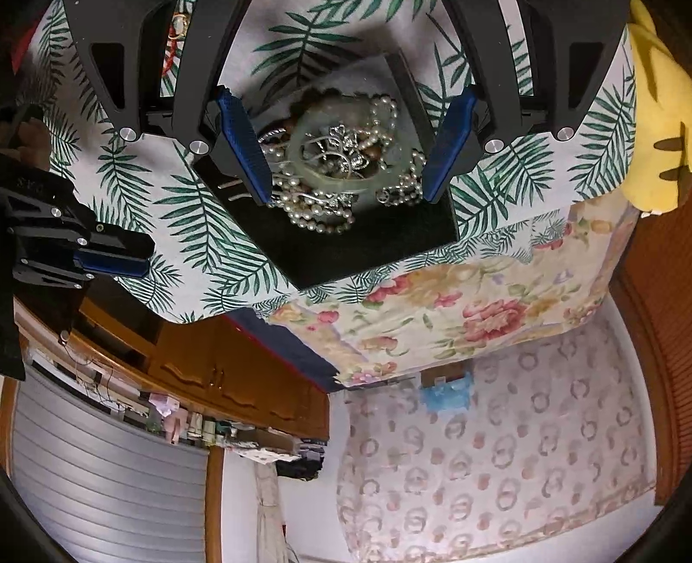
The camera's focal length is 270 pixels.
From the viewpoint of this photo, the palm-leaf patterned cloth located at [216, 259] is 10 in away.
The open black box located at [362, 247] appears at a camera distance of 8 in.
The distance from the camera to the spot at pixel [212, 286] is 11 in.
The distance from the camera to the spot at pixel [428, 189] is 4 in.
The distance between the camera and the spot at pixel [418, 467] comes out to 56 in.
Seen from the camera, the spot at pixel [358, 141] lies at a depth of 6 in.
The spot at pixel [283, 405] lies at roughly 62 in from the camera.
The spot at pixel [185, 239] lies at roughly 9 in from the camera.
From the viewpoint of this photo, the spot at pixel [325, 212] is 8 in away.
